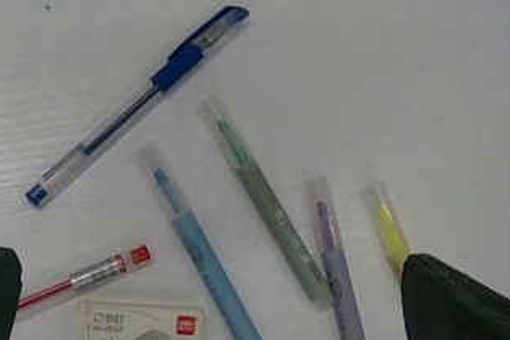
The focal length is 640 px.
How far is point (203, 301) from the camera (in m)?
0.305
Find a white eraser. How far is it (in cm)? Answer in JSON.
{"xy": [133, 339], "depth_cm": 28.0}
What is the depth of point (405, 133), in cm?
35.1
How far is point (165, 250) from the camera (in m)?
0.306
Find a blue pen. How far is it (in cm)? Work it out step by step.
Pixel: (206, 39)
Edge pixels: (29, 201), (241, 8)
Span in the image = sqrt((241 - 29)^2 + (201 - 8)^2) = 287 px
Physical span: about 14.7 cm
Distance = focal length * physical span / span in the image = 640 * 14.7 / 287 = 32.8 cm
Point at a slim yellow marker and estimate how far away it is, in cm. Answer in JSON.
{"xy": [378, 204], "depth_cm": 33.7}
